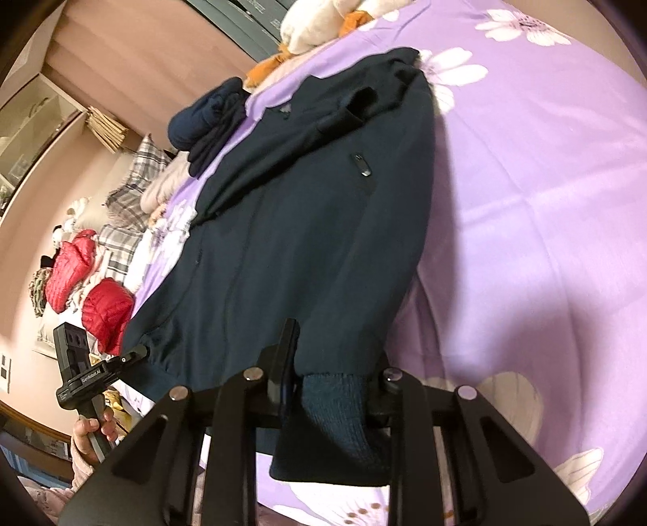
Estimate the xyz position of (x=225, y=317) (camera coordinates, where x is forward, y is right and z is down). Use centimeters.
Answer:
(25.2, -10.8, 5.7)

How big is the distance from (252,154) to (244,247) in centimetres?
17.6

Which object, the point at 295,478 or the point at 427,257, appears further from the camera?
the point at 427,257

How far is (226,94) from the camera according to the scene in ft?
2.07

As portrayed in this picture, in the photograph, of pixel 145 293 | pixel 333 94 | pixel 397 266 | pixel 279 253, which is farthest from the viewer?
pixel 145 293

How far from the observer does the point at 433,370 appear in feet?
0.40

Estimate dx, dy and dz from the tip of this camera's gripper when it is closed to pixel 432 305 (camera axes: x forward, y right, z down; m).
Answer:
(0.010, 0.065, -0.012)

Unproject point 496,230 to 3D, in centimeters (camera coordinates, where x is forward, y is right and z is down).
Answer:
(13.1, 11.0, -2.2)

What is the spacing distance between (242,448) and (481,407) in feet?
0.24

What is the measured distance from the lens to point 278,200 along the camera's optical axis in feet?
0.99

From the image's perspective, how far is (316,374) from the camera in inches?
3.49

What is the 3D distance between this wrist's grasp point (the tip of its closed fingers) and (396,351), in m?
0.05

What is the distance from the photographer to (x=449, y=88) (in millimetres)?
216

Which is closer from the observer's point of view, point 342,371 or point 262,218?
point 342,371

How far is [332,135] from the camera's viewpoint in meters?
0.28

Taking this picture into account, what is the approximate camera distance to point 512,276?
0.374 feet

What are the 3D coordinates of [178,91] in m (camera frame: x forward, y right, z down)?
(1.102, -0.944, -1.123)

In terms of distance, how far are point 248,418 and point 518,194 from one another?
0.637 ft

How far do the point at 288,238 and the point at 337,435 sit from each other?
19.7 cm

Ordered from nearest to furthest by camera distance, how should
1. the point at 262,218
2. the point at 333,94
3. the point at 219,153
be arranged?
the point at 262,218, the point at 333,94, the point at 219,153

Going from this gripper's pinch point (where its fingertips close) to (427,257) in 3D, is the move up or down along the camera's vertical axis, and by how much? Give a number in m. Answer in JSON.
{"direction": "up", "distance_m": 0.041}

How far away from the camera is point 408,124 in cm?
21.3

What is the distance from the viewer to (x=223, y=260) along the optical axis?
0.32 metres

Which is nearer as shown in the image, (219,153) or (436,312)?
(436,312)

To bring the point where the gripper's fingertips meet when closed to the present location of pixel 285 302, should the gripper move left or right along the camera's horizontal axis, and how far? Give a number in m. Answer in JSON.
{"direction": "left", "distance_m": 0.034}

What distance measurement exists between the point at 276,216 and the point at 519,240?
0.799 feet

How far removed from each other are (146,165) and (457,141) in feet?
5.26
